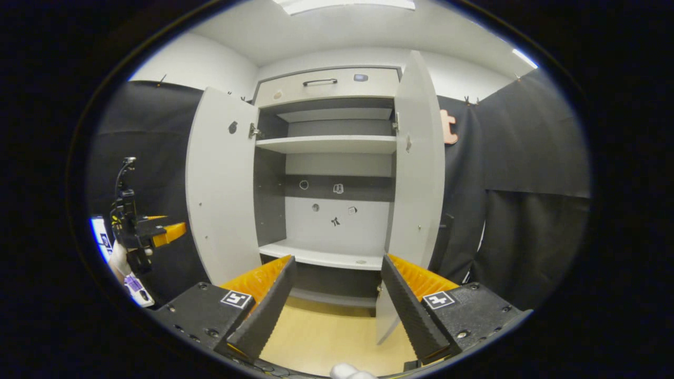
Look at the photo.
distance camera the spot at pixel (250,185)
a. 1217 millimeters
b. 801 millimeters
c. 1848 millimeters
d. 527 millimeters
d. 527 millimeters
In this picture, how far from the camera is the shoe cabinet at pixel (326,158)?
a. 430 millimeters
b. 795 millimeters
b. 795 millimeters
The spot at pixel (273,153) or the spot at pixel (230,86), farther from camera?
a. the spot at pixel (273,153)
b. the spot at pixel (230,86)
b. the spot at pixel (230,86)
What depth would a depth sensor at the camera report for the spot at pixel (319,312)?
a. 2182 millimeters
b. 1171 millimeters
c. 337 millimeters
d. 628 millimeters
d. 628 millimeters
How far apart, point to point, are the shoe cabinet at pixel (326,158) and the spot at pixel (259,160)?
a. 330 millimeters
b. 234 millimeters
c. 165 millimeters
a. 330 millimeters
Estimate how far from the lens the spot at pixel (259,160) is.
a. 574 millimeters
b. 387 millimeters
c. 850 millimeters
a. 574 millimeters
